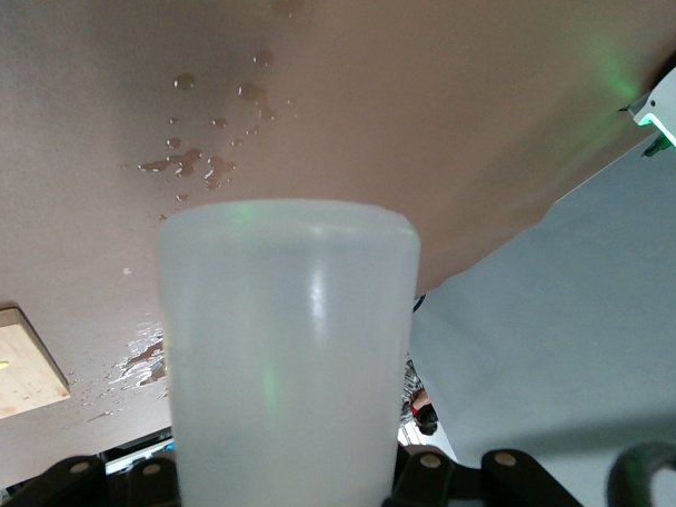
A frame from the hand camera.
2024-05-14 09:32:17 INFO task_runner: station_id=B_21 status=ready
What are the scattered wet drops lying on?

They are on the brownish, flat tabletop-like surface.

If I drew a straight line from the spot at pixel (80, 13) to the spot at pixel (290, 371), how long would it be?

about 6.9 in

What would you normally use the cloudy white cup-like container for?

A container like that is normally used for holding liquids, such as a drink.

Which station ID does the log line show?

B_21

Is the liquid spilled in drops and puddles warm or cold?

I can't tell its temperature from a photo.

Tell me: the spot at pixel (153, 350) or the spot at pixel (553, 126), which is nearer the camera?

the spot at pixel (553, 126)

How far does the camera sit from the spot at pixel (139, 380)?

about 30.7 in

